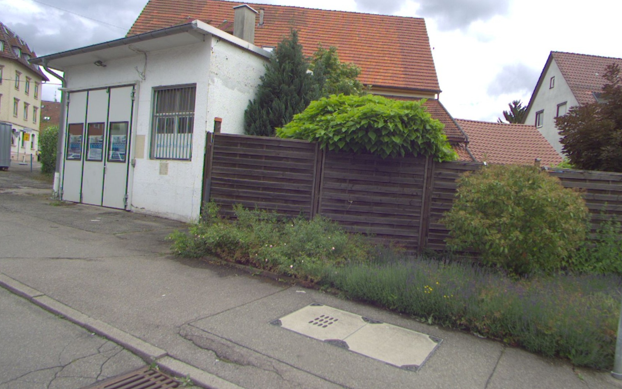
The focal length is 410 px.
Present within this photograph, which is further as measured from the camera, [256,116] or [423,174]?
[256,116]

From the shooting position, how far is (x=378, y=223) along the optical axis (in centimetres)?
688

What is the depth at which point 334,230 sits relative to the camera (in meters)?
6.41

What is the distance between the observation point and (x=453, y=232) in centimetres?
588

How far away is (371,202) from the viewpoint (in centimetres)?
684

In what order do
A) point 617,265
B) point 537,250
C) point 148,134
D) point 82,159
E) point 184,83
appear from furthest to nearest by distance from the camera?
1. point 82,159
2. point 148,134
3. point 184,83
4. point 617,265
5. point 537,250

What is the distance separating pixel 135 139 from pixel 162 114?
1.14 meters

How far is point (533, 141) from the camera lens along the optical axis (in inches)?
794

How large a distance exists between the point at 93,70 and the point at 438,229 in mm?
11005

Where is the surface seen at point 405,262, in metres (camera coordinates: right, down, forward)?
(1.29, 0.89, 5.43)

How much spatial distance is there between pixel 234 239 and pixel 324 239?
137 centimetres

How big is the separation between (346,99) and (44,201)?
1040 centimetres

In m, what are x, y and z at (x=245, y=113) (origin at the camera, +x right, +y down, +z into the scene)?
(-1.64, -2.00, 10.63)

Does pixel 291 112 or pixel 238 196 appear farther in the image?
pixel 291 112

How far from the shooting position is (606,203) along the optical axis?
22.1 ft

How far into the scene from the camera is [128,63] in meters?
11.5

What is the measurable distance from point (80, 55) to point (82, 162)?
291 cm

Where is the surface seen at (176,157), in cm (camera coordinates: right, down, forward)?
(-332, -87, 1041)

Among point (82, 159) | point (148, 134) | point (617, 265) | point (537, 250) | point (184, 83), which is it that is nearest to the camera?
point (537, 250)

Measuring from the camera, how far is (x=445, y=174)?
6.74m

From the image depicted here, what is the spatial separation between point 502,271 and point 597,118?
390cm

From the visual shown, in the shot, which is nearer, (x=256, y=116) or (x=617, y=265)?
(x=617, y=265)

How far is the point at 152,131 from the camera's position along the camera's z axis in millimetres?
10935
